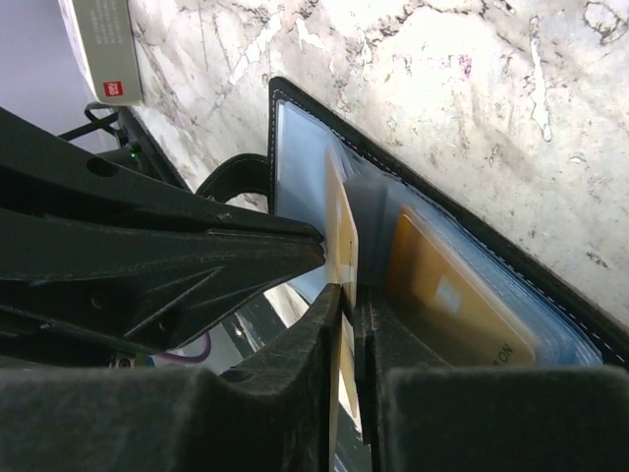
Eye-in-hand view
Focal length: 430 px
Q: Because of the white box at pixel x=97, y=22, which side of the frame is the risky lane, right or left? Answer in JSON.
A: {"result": "left"}
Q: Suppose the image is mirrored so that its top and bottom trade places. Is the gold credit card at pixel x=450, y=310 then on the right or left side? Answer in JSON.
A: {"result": "right"}
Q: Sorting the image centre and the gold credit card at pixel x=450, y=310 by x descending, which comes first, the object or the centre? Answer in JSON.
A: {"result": "the object"}
